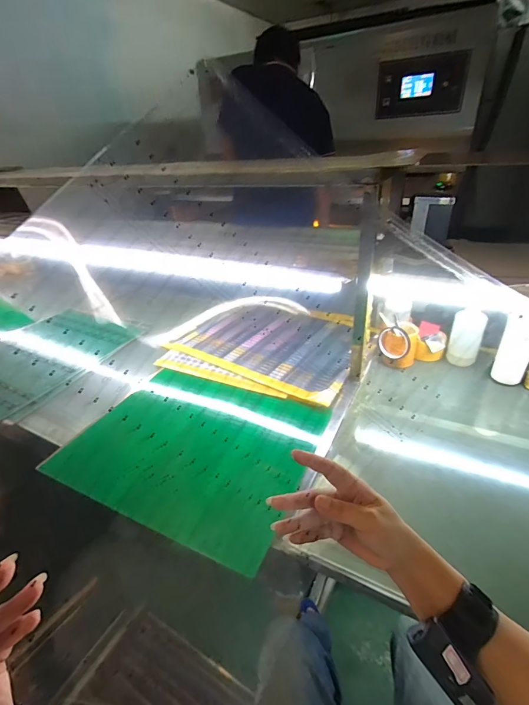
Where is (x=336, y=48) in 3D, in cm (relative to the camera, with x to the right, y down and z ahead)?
(32.6, -138.7, 159.6)

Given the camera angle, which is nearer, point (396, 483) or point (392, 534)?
point (392, 534)

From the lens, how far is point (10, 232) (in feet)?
5.64

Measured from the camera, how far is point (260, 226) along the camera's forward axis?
138.5 cm

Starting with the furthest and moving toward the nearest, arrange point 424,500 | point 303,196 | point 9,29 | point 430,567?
point 9,29 > point 303,196 > point 424,500 > point 430,567

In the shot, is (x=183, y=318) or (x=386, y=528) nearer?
(x=386, y=528)

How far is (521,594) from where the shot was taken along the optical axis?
53.7cm

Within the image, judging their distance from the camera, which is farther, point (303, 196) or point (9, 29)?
point (9, 29)

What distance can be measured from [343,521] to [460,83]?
1.70 metres

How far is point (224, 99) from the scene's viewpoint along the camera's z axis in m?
1.61

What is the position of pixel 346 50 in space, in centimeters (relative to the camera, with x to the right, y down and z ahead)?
(36.9, -135.7, 157.1)

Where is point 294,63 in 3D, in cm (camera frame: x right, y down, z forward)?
(12.0, -117.0, 141.5)

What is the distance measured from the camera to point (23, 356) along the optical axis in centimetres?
107.6

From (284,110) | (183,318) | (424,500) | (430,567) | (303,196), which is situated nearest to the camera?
(430,567)

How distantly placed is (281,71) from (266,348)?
4.016ft

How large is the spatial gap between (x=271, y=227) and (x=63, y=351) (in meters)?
1.21

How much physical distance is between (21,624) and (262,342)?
0.85 meters

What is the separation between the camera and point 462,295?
114.6 cm

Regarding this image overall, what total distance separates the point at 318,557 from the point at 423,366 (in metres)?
0.64

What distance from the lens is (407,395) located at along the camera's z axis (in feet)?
3.34

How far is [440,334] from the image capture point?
96.4 centimetres

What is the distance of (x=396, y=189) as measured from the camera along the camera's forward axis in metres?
0.88

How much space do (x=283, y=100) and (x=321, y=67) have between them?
1.313 feet
